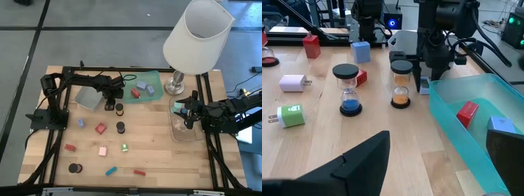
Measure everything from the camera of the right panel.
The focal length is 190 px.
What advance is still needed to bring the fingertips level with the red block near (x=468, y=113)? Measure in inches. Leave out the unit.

10.0

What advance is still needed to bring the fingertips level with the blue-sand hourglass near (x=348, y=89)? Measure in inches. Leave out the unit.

10.7

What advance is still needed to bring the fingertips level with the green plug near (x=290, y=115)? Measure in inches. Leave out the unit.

8.8

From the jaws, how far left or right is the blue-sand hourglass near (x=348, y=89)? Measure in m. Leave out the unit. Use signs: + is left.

+0.156

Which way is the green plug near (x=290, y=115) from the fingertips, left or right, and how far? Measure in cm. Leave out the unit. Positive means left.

+24.9

